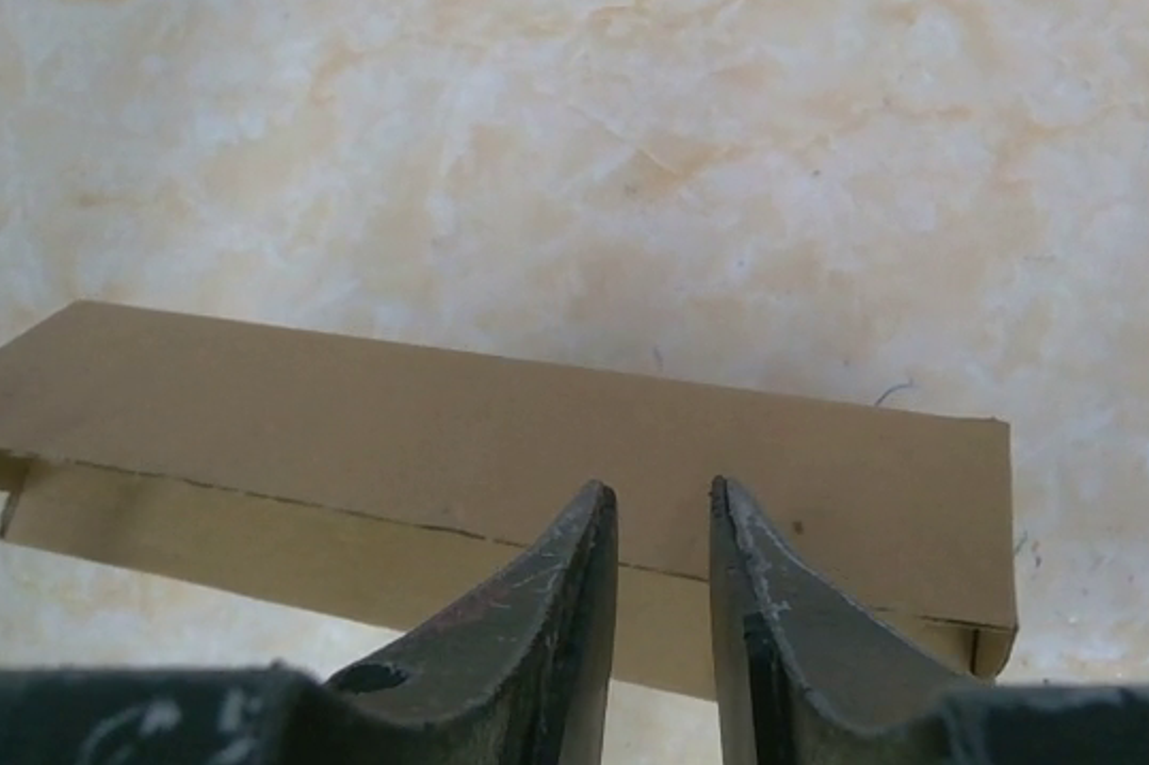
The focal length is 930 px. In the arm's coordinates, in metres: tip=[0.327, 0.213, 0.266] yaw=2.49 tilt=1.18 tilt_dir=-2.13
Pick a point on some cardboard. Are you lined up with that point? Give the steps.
Cardboard: at (305, 469)
Going straight down, the gripper lands at: (702, 528)
Error right in the picture ≈ -0.088 m
Error up in the picture ≈ 0.015 m
Picture right, in the arm's axes = (cos(yaw), sin(yaw)) = (cos(2.49), sin(2.49)) = (-0.795, 0.606)
Picture up, in the arm's axes = (-sin(yaw), cos(yaw)) = (-0.606, -0.795)
Move = error right · picture right + error up · picture up = -0.088 · (-0.795, 0.606) + 0.015 · (-0.606, -0.795) = (0.061, -0.065) m
Target = tip + move = (0.327, 0.213) + (0.061, -0.065) = (0.388, 0.148) m
Length of the move = √(0.061² + (-0.065)²) = 0.089 m
Lined up (within 0.02 m)? 0.089 ≥ 0.02, so no
